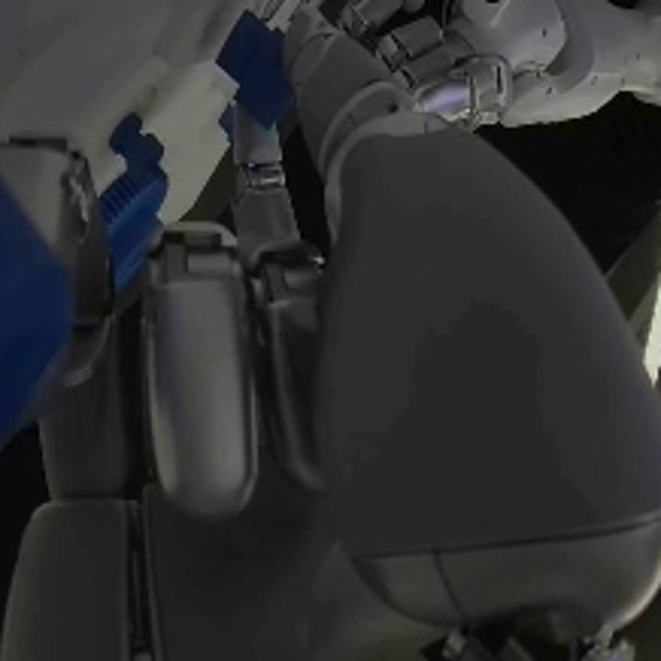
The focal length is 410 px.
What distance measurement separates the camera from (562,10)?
11.26 inches

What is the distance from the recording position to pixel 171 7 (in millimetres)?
101

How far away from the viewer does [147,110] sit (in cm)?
13.8

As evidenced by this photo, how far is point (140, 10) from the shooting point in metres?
0.090

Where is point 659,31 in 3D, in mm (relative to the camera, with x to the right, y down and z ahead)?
(410, -266, 337)

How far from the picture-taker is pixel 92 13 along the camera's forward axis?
0.241 feet

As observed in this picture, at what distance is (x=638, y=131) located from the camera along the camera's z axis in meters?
1.109

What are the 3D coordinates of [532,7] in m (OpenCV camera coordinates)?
(0.162, -0.196, 0.251)

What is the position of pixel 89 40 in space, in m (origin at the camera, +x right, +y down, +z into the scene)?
(-0.062, -0.053, 0.080)

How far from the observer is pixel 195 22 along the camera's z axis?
4.14 inches

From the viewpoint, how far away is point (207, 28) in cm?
11.5

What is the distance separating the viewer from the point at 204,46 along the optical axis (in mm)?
122

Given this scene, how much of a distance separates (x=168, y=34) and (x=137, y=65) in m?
0.013
